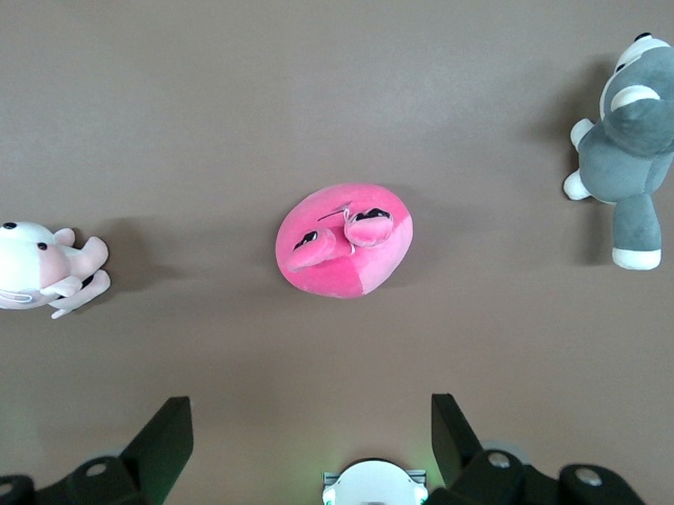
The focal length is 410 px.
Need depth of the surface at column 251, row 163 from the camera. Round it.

61 centimeters

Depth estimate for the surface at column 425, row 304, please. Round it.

65 centimeters

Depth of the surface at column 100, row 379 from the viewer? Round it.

71 centimeters

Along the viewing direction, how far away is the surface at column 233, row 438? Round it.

73 centimeters

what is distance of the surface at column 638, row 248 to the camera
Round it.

51 centimeters

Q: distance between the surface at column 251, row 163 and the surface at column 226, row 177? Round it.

4 centimeters

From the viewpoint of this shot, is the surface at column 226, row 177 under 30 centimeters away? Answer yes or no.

No

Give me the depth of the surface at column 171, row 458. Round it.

13 centimeters

